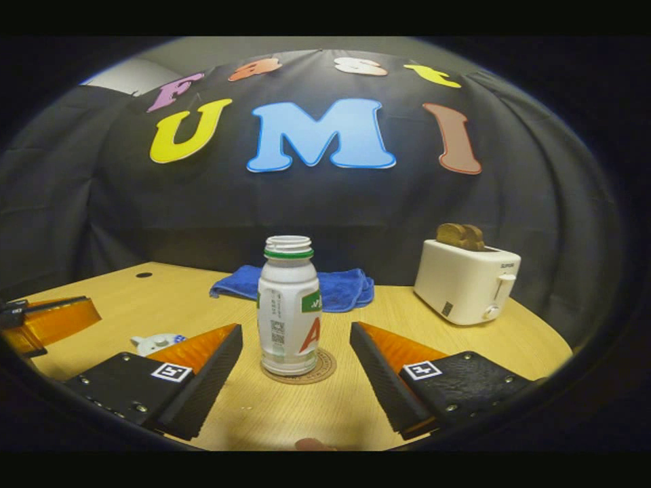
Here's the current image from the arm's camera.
How far does the camera sit from the white toaster seen at (463, 281) (cm)?
Answer: 29.2 centimeters
Where along the depth axis is the counter seen at (165, 291), counting from the camera (cm)?
Answer: 40.3 centimeters
What depth would a depth sensor at the camera report for the bottle seen at (287, 305) (cm)?
Answer: 18.2 centimeters
The folded blue towel seen at (334, 285) and the round coaster seen at (324, 369): which one is nearer to the camera?
Answer: the round coaster
